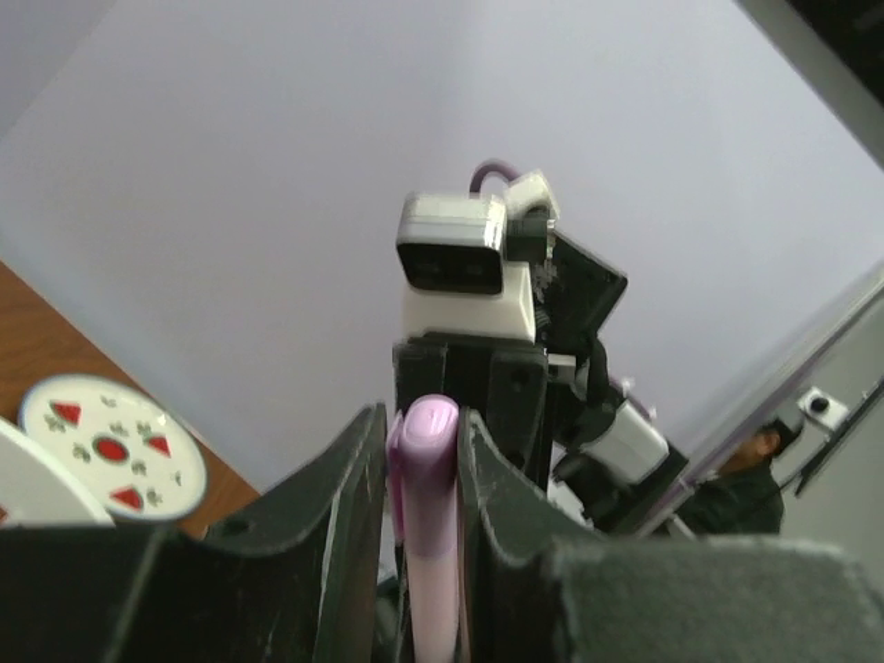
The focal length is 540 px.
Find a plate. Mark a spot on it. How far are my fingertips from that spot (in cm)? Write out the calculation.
Where the fingertips would meet: pixel (420, 425), depth ≈ 14.8 cm
Plate: pixel (177, 470), depth ≈ 62.9 cm
Forward = object depth - fingertip depth = 62.9 - 14.8 = 48.1 cm
Right of the fingertips ≈ -31.4 cm
Down from the fingertips ≈ 13.4 cm
Distance = √(forward² + right² + down²) = √(48.1² + (-31.4)² + 13.4²) = 59.0 cm
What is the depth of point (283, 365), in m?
0.79
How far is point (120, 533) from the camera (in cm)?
3.3
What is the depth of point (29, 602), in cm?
3.0
